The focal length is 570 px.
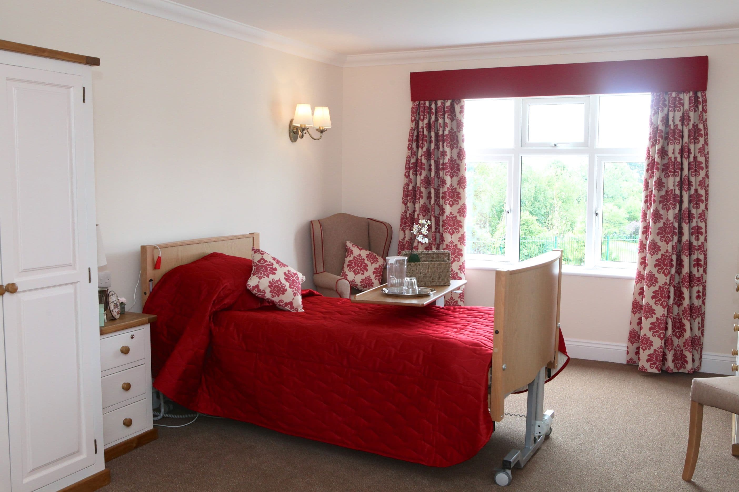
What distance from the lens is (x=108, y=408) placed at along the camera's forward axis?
2730 millimetres

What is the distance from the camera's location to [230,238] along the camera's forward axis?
382 cm

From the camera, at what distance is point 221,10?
3.48m

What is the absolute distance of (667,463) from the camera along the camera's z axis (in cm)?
278

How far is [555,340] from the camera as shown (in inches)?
119

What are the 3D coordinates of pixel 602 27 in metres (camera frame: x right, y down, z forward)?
(1.59, -1.49, 3.91)

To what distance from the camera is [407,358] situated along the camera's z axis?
8.54 ft

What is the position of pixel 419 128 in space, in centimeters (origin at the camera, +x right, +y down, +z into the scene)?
(42, -99, 482)

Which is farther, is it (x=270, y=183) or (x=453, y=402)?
(x=270, y=183)

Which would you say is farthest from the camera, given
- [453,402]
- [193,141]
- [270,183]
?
[270,183]

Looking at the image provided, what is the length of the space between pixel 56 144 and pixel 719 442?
3471mm

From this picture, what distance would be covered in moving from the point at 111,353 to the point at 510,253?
3226 millimetres

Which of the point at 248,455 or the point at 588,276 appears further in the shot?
the point at 588,276

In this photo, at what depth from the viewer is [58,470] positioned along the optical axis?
2.35m

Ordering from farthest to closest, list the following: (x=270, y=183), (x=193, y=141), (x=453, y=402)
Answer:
(x=270, y=183)
(x=193, y=141)
(x=453, y=402)

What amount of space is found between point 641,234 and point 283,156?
275 centimetres

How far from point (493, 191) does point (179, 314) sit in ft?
9.32

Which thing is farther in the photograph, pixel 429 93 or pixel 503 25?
pixel 429 93

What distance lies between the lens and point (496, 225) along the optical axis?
488 centimetres

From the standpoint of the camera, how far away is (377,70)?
16.3ft

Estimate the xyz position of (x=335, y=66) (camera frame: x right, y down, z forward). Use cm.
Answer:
(-29, -156, 500)

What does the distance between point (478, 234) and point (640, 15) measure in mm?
2056

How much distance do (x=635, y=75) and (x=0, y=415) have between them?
14.3 feet
